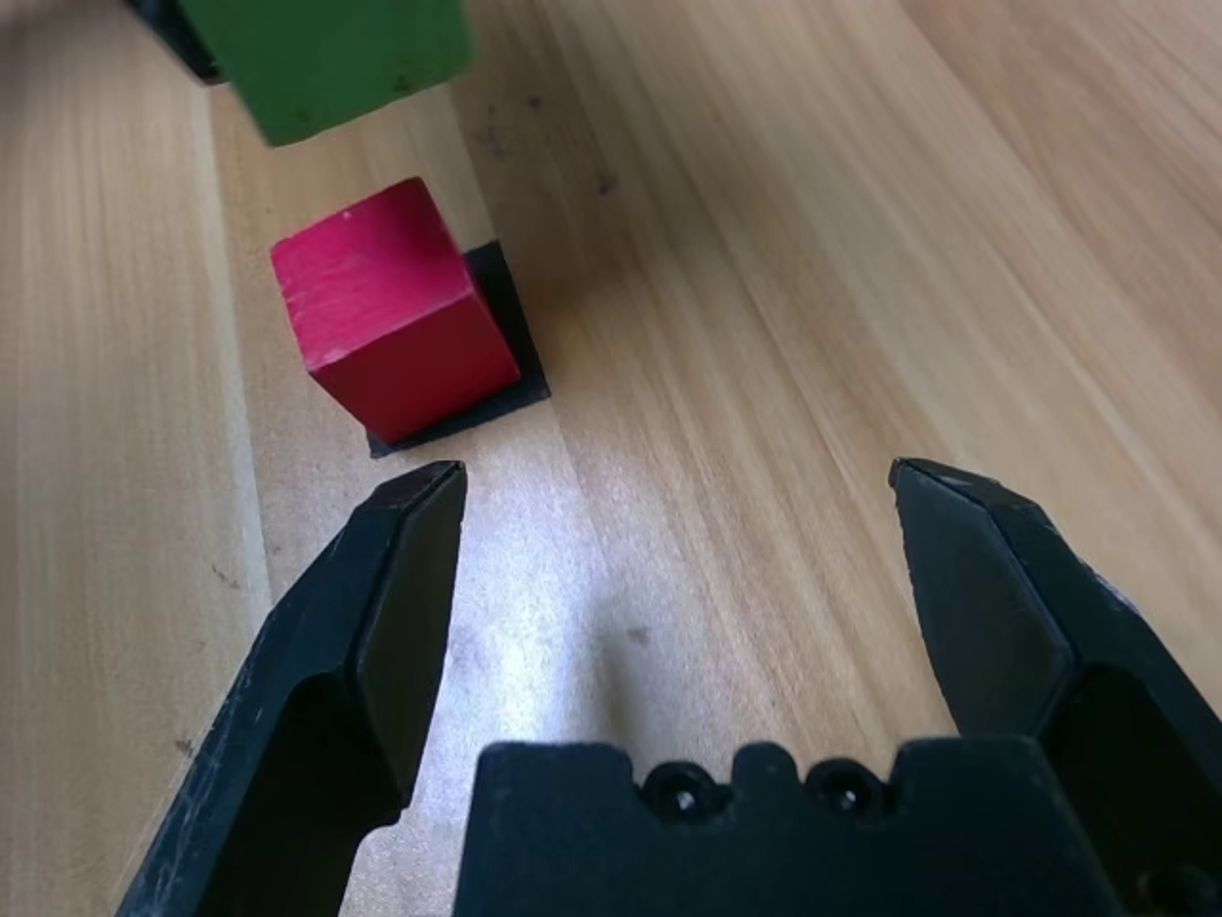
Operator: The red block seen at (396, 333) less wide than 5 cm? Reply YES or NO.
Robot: YES
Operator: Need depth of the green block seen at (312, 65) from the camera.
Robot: Its depth is about 11.8 cm.
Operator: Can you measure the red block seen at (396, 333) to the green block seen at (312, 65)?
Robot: It's about 5.5 cm.
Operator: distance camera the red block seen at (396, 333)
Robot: Maybe 16.1 cm.
